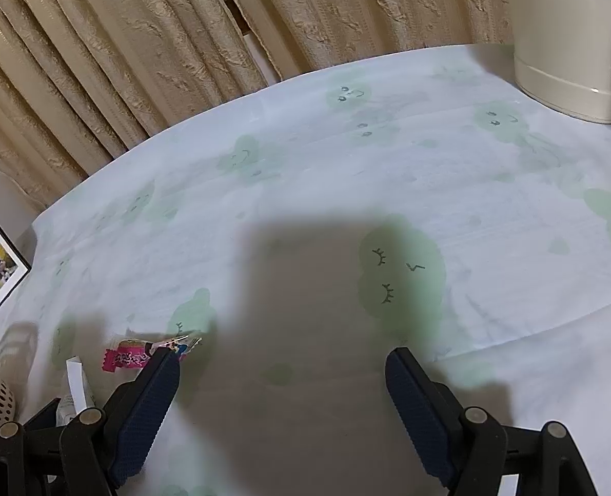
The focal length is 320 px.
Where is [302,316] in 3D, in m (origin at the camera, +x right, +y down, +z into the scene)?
(-0.001, 0.033, 0.151)

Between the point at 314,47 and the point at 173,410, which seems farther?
the point at 314,47

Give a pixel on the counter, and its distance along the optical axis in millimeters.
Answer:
(514,227), 140 millimeters

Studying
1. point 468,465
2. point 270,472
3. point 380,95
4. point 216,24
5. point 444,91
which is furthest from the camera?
point 216,24

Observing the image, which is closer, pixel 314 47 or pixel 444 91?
pixel 444 91

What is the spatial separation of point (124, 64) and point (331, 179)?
0.728 meters

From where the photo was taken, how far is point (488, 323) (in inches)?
4.59

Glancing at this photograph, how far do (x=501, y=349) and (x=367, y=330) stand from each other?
6.1cm

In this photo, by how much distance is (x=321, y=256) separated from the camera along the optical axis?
0.171 meters

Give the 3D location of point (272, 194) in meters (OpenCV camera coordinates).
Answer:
(-0.023, -0.038, 0.223)

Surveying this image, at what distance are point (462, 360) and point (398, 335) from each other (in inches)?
1.22

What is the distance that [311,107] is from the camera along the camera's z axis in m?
0.291

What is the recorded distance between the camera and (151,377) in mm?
87

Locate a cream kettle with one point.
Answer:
(576, 17)

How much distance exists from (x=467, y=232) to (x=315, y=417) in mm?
116

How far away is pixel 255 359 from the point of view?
0.144 metres

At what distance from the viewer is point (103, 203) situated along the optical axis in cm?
35.2

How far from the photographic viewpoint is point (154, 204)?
28.6 cm

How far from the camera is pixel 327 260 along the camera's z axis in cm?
16.9
